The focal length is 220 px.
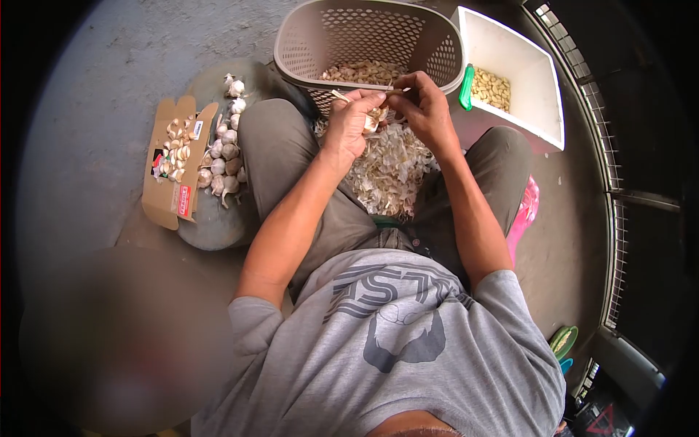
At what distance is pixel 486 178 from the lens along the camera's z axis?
357 mm

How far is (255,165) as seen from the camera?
13.02 inches

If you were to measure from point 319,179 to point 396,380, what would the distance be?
0.276 meters

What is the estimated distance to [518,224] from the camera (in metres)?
0.574

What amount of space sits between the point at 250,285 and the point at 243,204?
308 mm

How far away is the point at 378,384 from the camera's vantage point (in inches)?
6.69

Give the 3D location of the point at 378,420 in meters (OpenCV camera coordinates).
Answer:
(0.016, 0.156, 0.131)

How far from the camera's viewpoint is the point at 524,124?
43.5 cm

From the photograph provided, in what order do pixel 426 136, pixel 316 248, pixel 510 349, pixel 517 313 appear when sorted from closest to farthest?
pixel 510 349
pixel 517 313
pixel 426 136
pixel 316 248

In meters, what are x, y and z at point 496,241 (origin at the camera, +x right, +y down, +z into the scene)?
(0.226, 0.020, 0.313)

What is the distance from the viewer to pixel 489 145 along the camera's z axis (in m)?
0.359

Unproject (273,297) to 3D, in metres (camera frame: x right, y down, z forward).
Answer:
(-0.126, 0.102, 0.307)

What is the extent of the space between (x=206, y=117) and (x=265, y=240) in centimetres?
39.7

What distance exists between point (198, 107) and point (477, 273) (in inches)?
32.10

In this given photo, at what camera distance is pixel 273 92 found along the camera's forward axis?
1.586 feet

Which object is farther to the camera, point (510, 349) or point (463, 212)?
point (463, 212)

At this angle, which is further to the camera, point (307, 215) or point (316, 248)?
point (316, 248)

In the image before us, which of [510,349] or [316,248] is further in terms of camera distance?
[316,248]

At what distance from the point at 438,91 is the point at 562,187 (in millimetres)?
1179

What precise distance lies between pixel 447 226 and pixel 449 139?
0.575 feet

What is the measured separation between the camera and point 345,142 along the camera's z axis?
0.307 meters

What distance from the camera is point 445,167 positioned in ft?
1.054

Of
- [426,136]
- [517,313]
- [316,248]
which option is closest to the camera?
[517,313]
